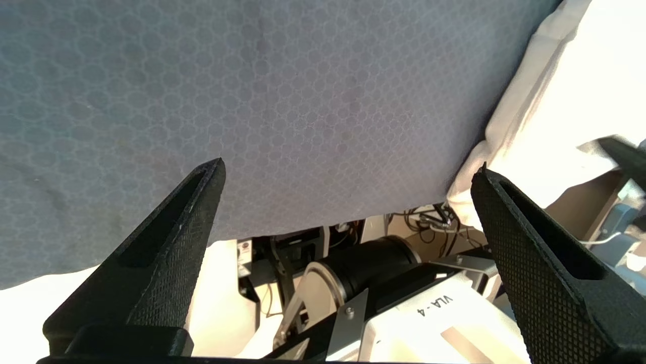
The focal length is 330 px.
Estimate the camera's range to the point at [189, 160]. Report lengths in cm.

~16.0 cm

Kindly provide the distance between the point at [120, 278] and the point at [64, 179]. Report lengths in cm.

~9.5 cm

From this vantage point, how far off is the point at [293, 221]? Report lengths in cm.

~23.4 cm

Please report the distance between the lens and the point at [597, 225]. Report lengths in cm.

~92.9 cm

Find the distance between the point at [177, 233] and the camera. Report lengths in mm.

~85 mm

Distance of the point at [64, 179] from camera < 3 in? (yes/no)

no

